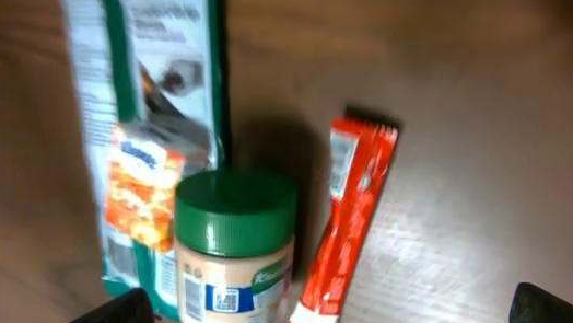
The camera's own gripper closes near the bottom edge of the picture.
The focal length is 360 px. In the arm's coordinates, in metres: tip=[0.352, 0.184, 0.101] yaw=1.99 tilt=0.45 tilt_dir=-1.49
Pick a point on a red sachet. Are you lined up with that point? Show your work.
Red sachet: pixel (346, 229)
Going straight down, the gripper lands at: (411, 201)
Offset right in the picture ≈ -0.032 m
Offset up in the picture ≈ -0.016 m
Picture right, in the arm's axes = (cos(yaw), sin(yaw)) = (cos(1.99), sin(1.99)) = (-0.407, 0.913)
Picture up, in the arm's axes = (-sin(yaw), cos(yaw)) = (-0.913, -0.407)
Move = offset right · picture right + offset up · picture up = -0.032 · (-0.407, 0.913) + (-0.016) · (-0.913, -0.407) = (0.028, -0.023) m
Goal = tip + move = (0.352, 0.184) + (0.028, -0.023) = (0.380, 0.161) m
Length of the move = √(0.028² + (-0.023)²) = 0.036 m
Lined up (within 0.02 m)? 0.036 ≥ 0.02, so no
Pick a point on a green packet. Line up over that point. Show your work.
Green packet: pixel (159, 91)
Going straight down, the gripper lands at: (411, 201)
Offset right in the picture ≈ -0.159 m
Offset up in the picture ≈ 0.056 m
Picture right, in the arm's axes = (cos(yaw), sin(yaw)) = (cos(1.99), sin(1.99)) = (-0.407, 0.913)
Picture up, in the arm's axes = (-sin(yaw), cos(yaw)) = (-0.913, -0.407)
Move = offset right · picture right + offset up · picture up = -0.159 · (-0.407, 0.913) + 0.056 · (-0.913, -0.407) = (0.014, -0.168) m
Goal = tip + move = (0.352, 0.184) + (0.014, -0.168) = (0.366, 0.016) m
Length of the move = √(0.014² + (-0.168)²) = 0.169 m
Lined up before the move (within 0.02 m)? 0.169 ≥ 0.02, so no
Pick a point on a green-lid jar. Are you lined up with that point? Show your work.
Green-lid jar: pixel (234, 265)
Going straight down, the gripper lands at: (411, 201)
Offset right in the picture ≈ -0.073 m
Offset up in the picture ≈ -0.026 m
Picture right, in the arm's axes = (cos(yaw), sin(yaw)) = (cos(1.99), sin(1.99)) = (-0.407, 0.913)
Picture up, in the arm's axes = (-sin(yaw), cos(yaw)) = (-0.913, -0.407)
Move = offset right · picture right + offset up · picture up = -0.073 · (-0.407, 0.913) + (-0.026) · (-0.913, -0.407) = (0.053, -0.056) m
Goal = tip + move = (0.352, 0.184) + (0.053, -0.056) = (0.405, 0.128) m
Length of the move = √(0.053² + (-0.056)²) = 0.077 m
Lined up (within 0.02 m)? 0.077 ≥ 0.02, so no
